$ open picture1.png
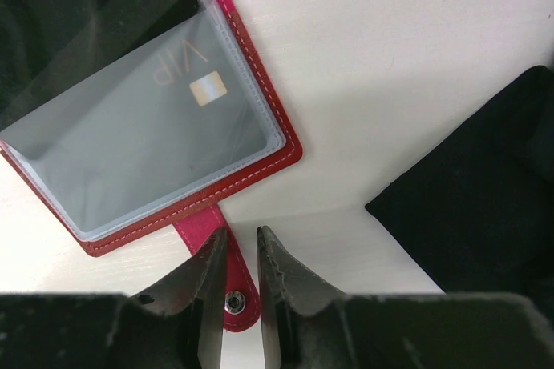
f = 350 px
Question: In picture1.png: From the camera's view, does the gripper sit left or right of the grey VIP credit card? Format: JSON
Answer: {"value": "right"}

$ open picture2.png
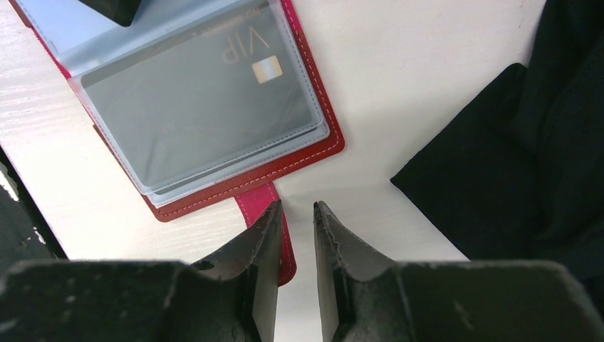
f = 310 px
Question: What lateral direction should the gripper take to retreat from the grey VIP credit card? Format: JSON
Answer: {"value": "right"}

